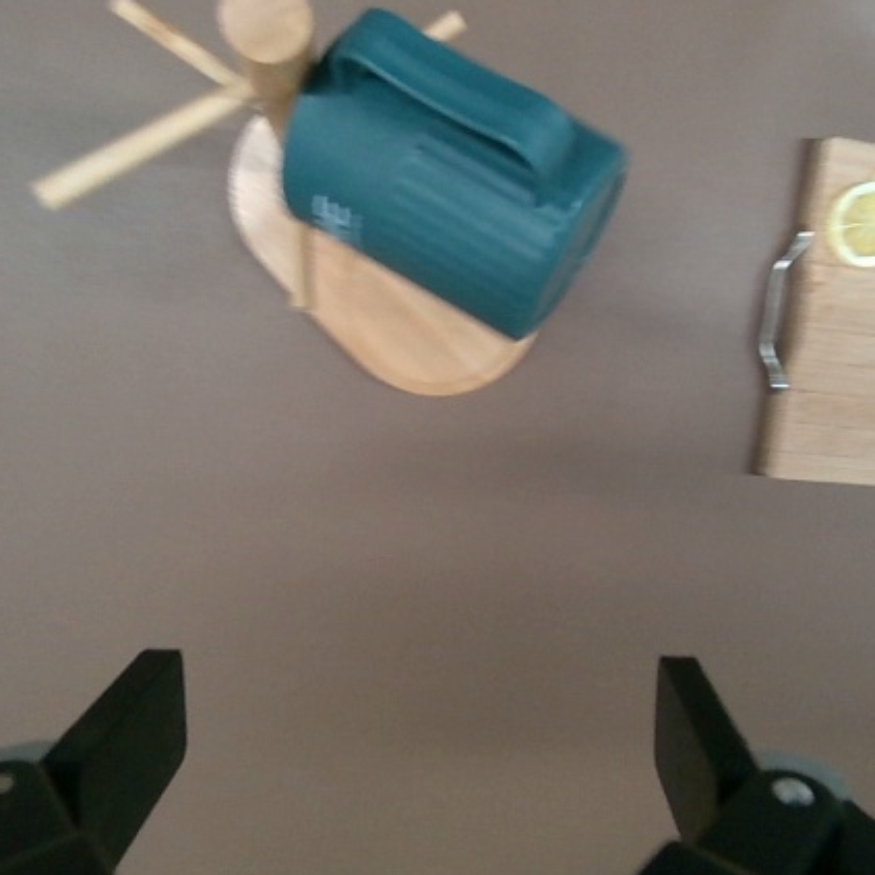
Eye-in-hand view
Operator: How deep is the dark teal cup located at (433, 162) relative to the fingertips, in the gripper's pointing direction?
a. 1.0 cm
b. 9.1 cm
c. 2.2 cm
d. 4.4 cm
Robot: b
